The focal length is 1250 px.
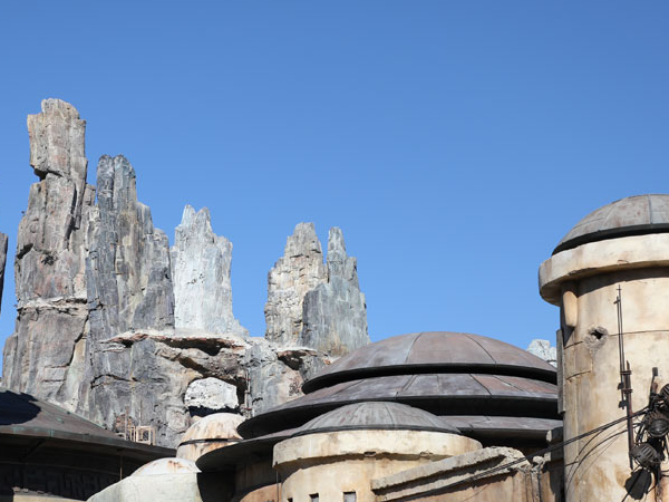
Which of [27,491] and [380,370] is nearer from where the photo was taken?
[380,370]

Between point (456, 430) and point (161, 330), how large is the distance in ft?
171

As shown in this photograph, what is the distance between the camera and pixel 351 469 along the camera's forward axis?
79.0 feet

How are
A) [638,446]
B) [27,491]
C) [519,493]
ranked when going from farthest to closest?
[27,491] > [519,493] > [638,446]

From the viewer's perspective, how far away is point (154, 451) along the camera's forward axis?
4888 cm

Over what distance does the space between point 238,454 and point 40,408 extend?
24128 millimetres

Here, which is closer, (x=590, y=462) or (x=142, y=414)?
(x=590, y=462)

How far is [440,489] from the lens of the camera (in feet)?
71.0

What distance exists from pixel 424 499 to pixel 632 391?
6961 mm

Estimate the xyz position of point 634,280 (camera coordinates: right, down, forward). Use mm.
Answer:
(3985, 398, 16744)

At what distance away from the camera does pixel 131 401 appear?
72729mm

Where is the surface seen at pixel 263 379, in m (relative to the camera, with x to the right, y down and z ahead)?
(-4.14, 7.54, 72.58)

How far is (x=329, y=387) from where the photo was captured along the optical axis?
32721mm

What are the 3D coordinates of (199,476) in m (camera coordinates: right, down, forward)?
(-3.73, 6.22, 33.98)

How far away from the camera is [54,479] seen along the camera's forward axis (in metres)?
46.4

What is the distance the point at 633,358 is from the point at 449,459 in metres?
5.66

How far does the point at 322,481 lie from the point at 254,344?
50.2m

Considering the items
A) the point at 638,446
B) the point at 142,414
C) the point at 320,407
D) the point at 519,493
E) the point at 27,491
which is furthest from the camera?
the point at 142,414

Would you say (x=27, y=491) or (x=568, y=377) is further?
(x=27, y=491)

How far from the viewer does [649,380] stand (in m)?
16.3

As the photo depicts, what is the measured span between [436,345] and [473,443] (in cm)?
769

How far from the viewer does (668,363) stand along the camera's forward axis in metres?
16.3

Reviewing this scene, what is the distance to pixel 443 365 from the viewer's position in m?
31.3
